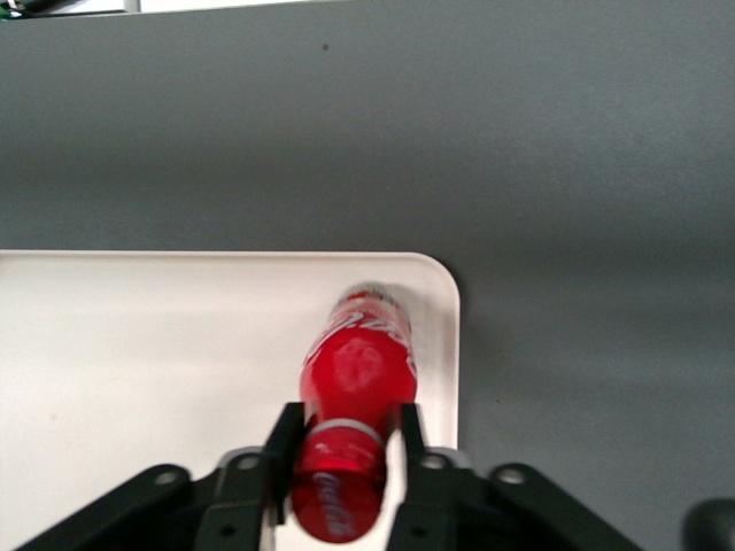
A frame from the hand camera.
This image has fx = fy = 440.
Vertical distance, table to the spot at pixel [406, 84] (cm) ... 0
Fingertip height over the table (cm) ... 16
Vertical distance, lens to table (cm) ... 32
